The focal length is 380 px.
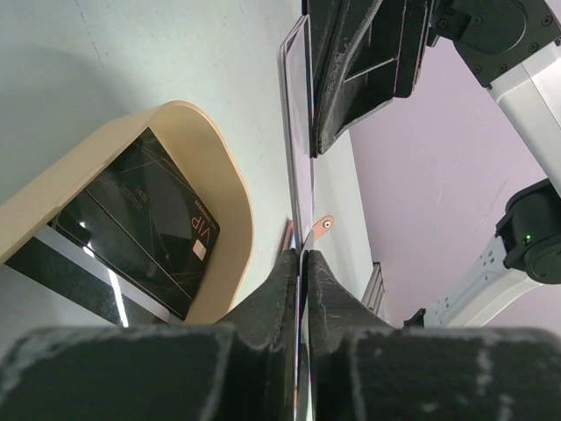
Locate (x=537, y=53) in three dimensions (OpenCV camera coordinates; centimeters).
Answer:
(18.7, -11.4, 26.0)

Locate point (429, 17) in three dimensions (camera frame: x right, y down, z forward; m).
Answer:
(0.080, -0.104, 0.197)

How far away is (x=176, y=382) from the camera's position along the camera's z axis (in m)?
0.032

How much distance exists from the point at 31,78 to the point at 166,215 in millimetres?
82

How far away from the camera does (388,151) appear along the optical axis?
0.833 metres

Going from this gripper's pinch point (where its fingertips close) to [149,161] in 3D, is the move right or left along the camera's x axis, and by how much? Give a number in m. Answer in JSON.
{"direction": "left", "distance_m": 0.075}

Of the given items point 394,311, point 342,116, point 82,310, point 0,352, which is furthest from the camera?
point 394,311

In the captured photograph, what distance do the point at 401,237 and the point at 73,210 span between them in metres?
0.807

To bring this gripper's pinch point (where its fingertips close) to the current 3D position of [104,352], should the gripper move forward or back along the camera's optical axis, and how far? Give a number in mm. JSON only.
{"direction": "back", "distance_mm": 115}

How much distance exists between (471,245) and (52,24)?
84.4 centimetres

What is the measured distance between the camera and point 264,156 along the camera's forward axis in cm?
37.7

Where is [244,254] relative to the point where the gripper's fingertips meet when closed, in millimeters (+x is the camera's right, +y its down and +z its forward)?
(-30, 8, 80)

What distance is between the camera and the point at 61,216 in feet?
0.483

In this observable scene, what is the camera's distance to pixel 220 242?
24.1 centimetres

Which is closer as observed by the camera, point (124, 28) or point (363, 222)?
point (124, 28)

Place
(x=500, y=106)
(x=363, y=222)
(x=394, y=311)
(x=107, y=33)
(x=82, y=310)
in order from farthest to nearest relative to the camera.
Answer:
(x=394, y=311) > (x=363, y=222) > (x=500, y=106) > (x=107, y=33) > (x=82, y=310)

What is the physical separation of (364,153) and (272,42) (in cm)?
46.2

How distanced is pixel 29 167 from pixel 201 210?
9.0cm

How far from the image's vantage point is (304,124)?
0.483 feet

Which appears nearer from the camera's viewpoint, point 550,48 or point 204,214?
point 204,214

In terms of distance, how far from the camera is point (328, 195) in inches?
22.47

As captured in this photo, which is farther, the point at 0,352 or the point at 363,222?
the point at 363,222

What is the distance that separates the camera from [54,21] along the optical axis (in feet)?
0.594

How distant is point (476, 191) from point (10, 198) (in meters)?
0.825

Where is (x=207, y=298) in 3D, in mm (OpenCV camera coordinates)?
(-40, 49, 211)

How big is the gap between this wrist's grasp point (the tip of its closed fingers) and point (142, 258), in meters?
0.081

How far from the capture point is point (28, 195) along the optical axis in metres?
0.139
